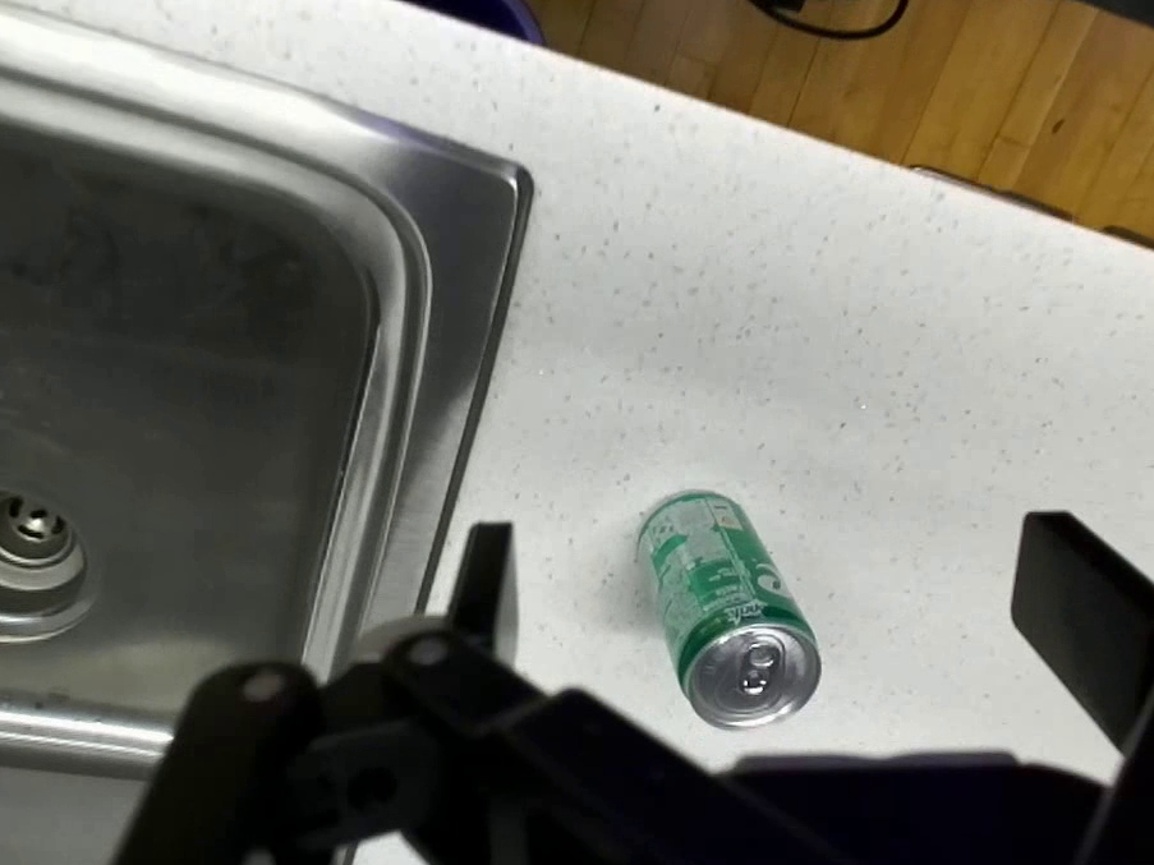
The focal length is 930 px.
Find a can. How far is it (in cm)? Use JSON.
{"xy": [739, 634], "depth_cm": 35.7}
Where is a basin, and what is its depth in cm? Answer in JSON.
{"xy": [137, 272], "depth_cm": 48.5}
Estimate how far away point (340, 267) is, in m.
0.387
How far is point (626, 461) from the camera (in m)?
0.430
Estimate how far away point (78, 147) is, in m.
0.348
